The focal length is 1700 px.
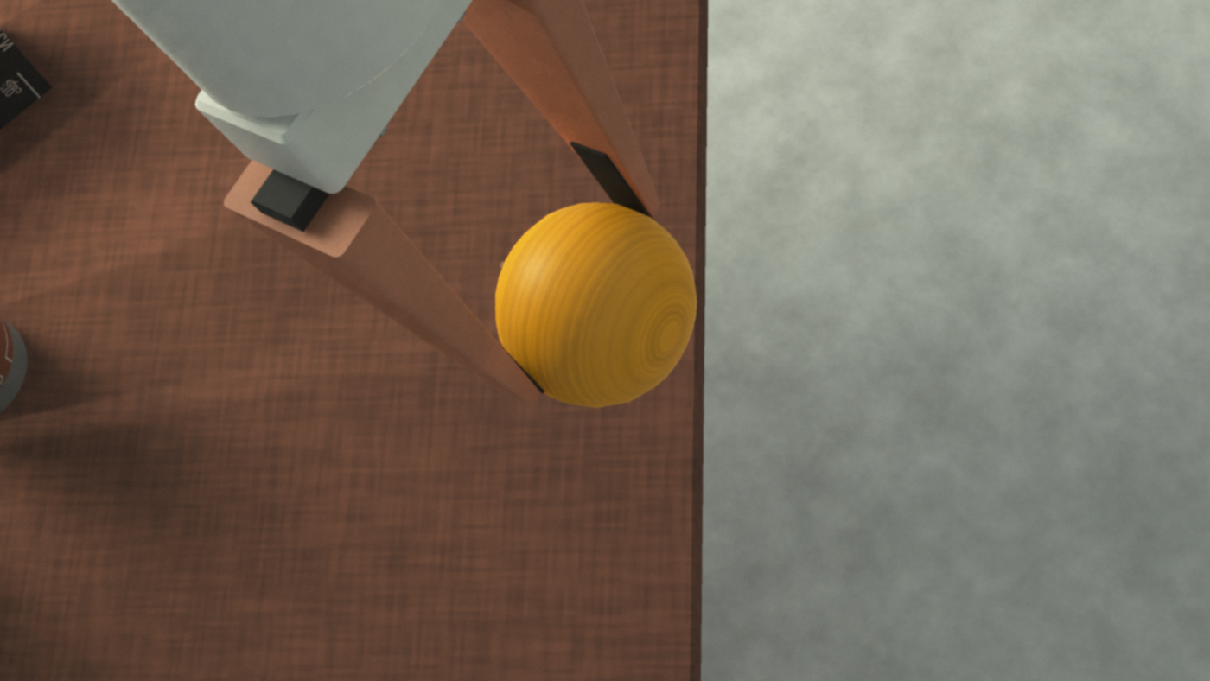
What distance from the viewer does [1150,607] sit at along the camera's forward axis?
1.53 metres

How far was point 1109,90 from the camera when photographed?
173.4cm

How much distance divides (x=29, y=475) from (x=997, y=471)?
99.9cm

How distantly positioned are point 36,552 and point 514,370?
444mm

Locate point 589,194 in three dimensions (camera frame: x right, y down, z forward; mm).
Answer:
(-8, -74, 860)

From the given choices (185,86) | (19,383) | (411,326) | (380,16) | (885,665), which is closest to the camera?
(380,16)

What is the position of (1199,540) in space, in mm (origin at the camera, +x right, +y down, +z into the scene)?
(540, 182, 1548)

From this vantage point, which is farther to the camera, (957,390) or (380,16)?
(957,390)

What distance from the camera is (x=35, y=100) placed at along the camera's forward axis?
3.072 feet

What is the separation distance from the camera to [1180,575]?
1.54m

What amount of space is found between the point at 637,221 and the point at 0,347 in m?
0.47

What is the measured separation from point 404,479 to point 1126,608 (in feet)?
3.05

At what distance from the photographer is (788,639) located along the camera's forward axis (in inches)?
61.92

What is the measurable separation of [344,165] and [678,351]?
0.14 meters

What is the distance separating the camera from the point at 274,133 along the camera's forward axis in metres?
0.38

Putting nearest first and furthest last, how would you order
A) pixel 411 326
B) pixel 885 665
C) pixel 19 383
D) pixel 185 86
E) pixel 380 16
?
pixel 380 16 < pixel 411 326 < pixel 19 383 < pixel 185 86 < pixel 885 665

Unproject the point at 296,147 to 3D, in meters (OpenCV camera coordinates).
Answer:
(-0.069, -0.043, 0.378)

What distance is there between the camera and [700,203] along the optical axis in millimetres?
851

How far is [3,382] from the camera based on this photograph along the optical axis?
0.86 meters

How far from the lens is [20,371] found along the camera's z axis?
868 millimetres

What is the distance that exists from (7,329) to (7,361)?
0.02m

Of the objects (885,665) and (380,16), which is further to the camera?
(885,665)
